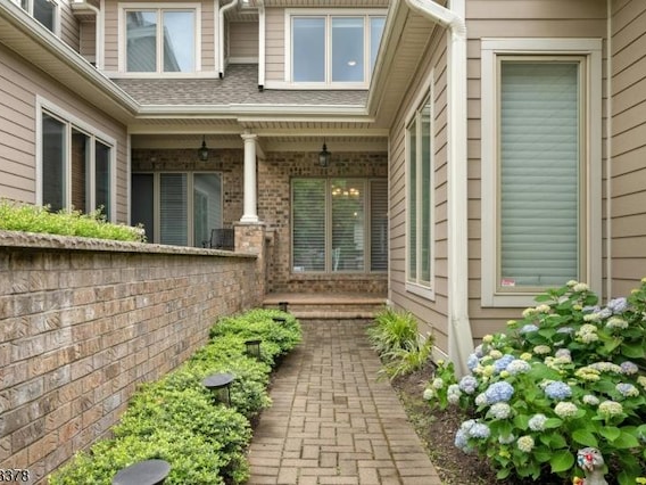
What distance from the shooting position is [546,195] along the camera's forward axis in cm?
345

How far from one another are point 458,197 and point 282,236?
565cm

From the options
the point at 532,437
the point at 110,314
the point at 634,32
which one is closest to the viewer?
the point at 532,437

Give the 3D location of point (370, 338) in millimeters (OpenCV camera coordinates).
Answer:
(635, 1289, 5918)

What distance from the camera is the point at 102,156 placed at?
22.1 ft

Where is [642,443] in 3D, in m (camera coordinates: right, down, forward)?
(1.52, 0.95, 2.07)

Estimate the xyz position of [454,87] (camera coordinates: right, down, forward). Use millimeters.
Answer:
(1010, -1192, 3372)

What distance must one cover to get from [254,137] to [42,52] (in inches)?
121

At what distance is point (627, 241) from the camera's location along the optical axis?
3161mm

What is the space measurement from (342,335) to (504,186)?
3.55 meters

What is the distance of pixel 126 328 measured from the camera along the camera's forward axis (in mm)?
2741

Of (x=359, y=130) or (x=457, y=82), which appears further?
(x=359, y=130)

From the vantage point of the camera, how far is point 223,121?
7093 mm

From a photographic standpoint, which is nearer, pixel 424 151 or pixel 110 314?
pixel 110 314

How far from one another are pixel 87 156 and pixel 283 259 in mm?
3859

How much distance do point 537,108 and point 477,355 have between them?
2006 millimetres

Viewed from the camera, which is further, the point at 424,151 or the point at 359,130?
the point at 359,130

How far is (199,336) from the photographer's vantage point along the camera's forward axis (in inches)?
170

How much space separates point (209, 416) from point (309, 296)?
5292 millimetres

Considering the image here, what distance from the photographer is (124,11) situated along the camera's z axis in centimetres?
827

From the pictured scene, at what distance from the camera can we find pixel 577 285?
9.50 feet

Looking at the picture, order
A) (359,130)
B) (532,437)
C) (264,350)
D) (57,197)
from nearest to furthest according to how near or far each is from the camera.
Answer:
(532,437) → (264,350) → (57,197) → (359,130)

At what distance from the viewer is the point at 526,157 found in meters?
3.47
